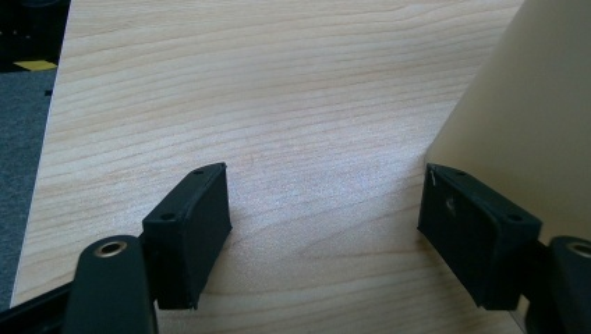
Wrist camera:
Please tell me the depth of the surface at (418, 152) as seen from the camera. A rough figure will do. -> about 126 millimeters
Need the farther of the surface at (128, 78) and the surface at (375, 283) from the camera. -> the surface at (128, 78)
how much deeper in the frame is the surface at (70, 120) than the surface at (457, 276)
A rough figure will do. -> about 46 millimeters
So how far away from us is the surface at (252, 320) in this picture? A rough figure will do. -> about 90 millimeters
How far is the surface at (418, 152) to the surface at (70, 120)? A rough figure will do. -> about 144 millimeters
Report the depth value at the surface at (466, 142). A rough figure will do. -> about 86 millimeters
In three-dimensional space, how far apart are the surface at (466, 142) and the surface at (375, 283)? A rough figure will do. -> about 52 millimeters
